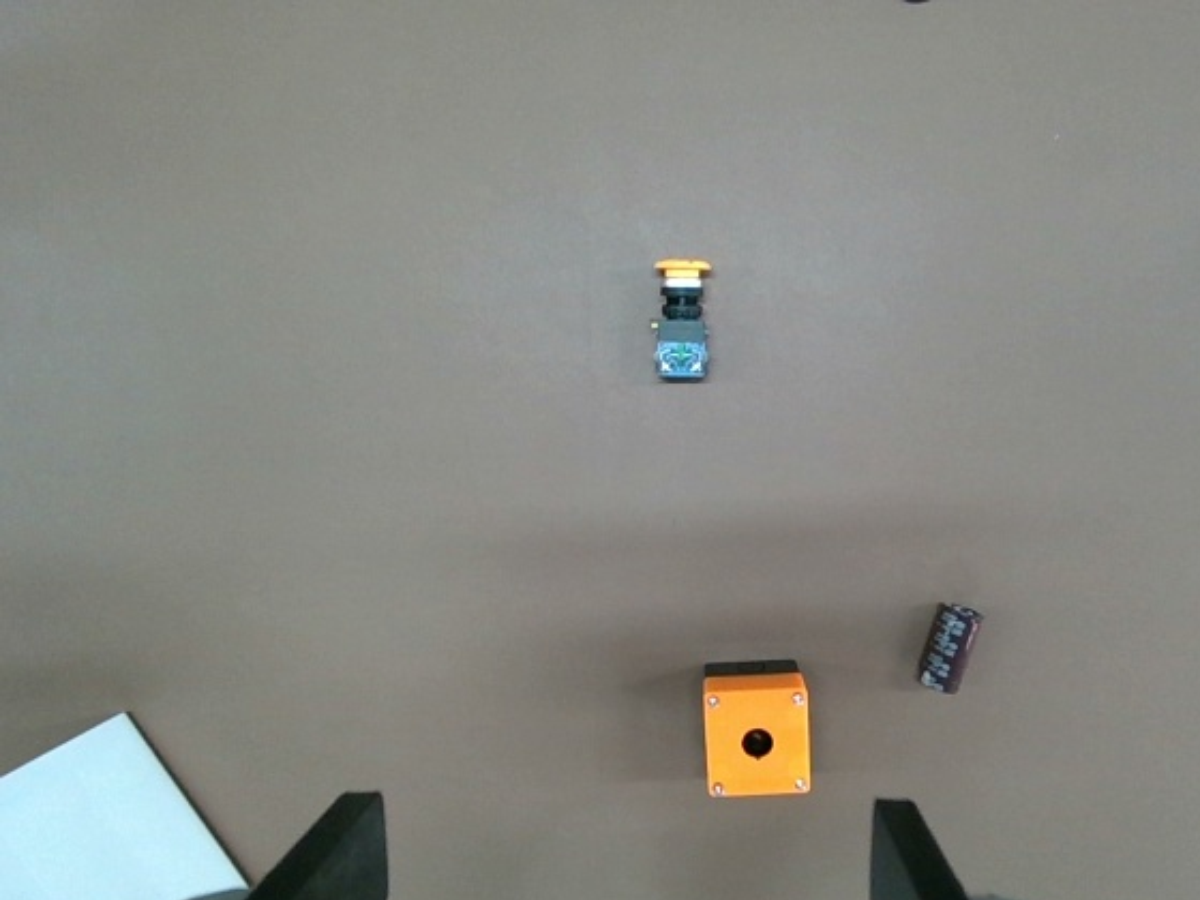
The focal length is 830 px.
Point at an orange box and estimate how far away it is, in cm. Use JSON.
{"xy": [757, 727], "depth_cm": 58.1}
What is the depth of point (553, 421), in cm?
60.9
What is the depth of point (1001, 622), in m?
0.631
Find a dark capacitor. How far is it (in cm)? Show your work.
Pixel: (948, 646)
Endpoints: (934, 688), (961, 607)
Span in the image = sqrt((961 - 934)**2 + (688 - 607)**2) = 85 px
Real span ~ 6.3 cm
Distance = focal length * real span / span in the image = 830 * 6.3 / 85 = 61.5 cm
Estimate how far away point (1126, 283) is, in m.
0.588
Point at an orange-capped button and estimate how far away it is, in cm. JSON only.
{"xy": [684, 324], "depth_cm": 56.9}
